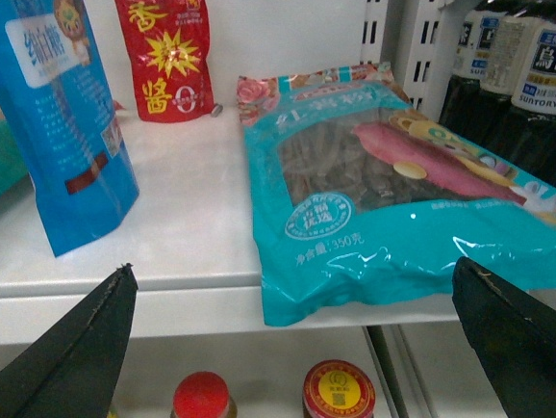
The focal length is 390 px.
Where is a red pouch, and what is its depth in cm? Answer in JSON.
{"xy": [163, 51], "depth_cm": 43.7}
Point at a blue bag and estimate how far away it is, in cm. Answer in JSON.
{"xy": [46, 101], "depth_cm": 21.5}
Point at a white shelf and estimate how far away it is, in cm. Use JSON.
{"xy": [181, 309], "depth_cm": 23.7}
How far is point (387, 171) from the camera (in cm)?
25.9
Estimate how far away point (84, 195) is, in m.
0.24
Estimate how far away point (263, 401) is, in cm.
43.5
